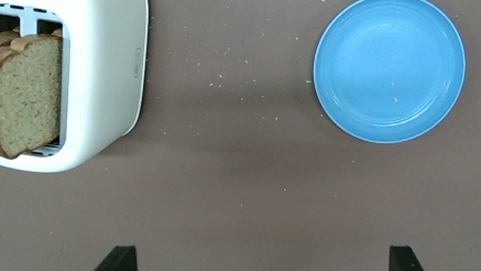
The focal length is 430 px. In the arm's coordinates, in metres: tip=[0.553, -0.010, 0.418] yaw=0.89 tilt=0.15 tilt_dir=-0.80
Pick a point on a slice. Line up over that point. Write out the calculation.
Slice: at (18, 83)
Where the gripper would land: (289, 63)
Error right in the image ≈ -0.238 m
Error up in the image ≈ 0.024 m, after correcting for the viewing angle (in raw pixels, the point is below the landing spot)
Image right, in the arm's axes = (cos(yaw), sin(yaw)) = (cos(0.89), sin(0.89)) = (0.629, 0.777)
Image up, in the arm's axes = (-sin(yaw), cos(yaw)) = (-0.777, 0.629)
Move = error right * image right + error up * image up = -0.238 * (0.629, 0.777) + 0.024 * (-0.777, 0.629) = (-0.168, -0.170) m
Goal = tip + move = (0.553, -0.010) + (-0.168, -0.170) = (0.385, -0.180) m
Distance to move = sqrt((-0.168)^2 + (-0.170)^2) = 0.239 m
Lined up before moving (within 0.02 m)? 0.239 >= 0.02, so no
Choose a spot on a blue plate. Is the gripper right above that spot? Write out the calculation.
Blue plate: at (390, 54)
Where the gripper would land: (289, 63)
Error right in the image ≈ 0.134 m
Error up in the image ≈ 0.011 m
Image right, in the arm's axes = (cos(yaw), sin(yaw)) = (cos(0.89), sin(0.89)) = (0.629, 0.777)
Image up, in the arm's axes = (-sin(yaw), cos(yaw)) = (-0.777, 0.629)
Move = error right * image right + error up * image up = 0.134 * (0.629, 0.777) + 0.011 * (-0.777, 0.629) = (0.076, 0.111) m
Goal = tip + move = (0.553, -0.010) + (0.076, 0.111) = (0.629, 0.101) m
Distance to move = sqrt(0.076^2 + 0.111^2) = 0.135 m
Lined up (within 0.02 m)? 0.135 >= 0.02, so no
